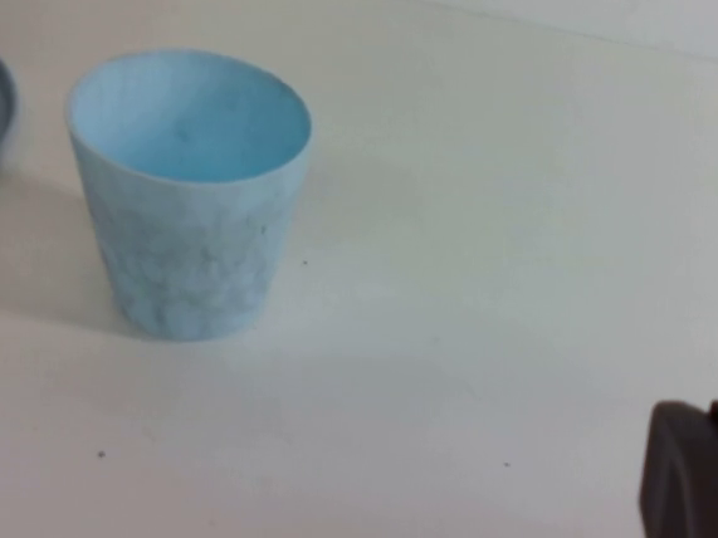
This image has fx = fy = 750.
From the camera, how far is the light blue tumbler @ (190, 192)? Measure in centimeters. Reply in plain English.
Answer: From where the picture was taken, the light blue tumbler @ (190, 192) is about 22.1 cm away.
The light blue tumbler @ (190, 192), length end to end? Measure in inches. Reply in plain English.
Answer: The longest side of the light blue tumbler @ (190, 192) is approximately 4.1 in.
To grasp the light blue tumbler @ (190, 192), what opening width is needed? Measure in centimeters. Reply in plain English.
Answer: The light blue tumbler @ (190, 192) is approximately 7.1 cm in width.
